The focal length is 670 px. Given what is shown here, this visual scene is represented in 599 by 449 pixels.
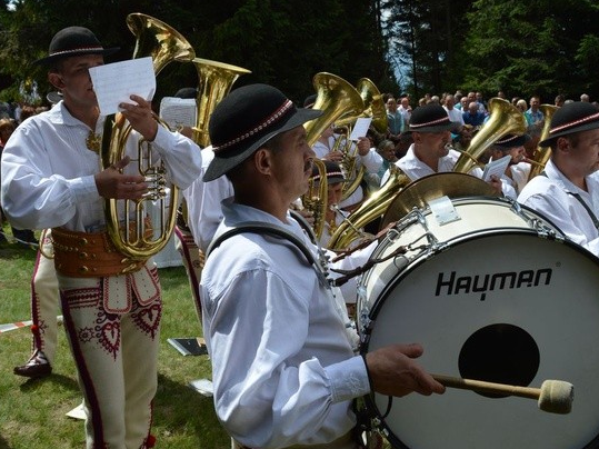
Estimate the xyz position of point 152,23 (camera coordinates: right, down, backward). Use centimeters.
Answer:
(-76, -104, -346)

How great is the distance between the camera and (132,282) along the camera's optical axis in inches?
137

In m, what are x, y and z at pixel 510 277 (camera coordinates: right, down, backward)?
(0.69, 0.17, -2.24)

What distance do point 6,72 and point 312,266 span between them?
1930cm

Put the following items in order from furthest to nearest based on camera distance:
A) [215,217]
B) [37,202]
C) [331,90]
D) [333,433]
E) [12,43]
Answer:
[12,43] > [331,90] > [215,217] > [37,202] > [333,433]

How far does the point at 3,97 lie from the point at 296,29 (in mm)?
10098

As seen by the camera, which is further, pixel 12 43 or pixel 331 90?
pixel 12 43

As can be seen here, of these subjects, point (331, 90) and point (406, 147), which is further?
point (406, 147)

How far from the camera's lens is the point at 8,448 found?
13.9ft

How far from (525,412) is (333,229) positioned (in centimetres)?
296

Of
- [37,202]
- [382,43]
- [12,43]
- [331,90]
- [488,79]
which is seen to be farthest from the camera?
[382,43]

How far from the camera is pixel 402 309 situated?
2.21m

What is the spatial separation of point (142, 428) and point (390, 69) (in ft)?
111

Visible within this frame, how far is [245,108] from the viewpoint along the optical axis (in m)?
2.12

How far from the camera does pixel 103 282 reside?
132 inches

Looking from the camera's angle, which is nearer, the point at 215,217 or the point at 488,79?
the point at 215,217

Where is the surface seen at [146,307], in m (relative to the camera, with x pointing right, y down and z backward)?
(-0.82, 0.44, -3.55)

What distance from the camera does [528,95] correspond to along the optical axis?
27.7 m

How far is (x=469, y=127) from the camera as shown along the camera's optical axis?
620 inches

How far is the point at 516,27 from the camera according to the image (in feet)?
93.8

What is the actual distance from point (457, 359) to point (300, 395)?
702mm

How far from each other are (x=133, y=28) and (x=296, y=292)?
2209 mm

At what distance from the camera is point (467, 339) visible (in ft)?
7.41
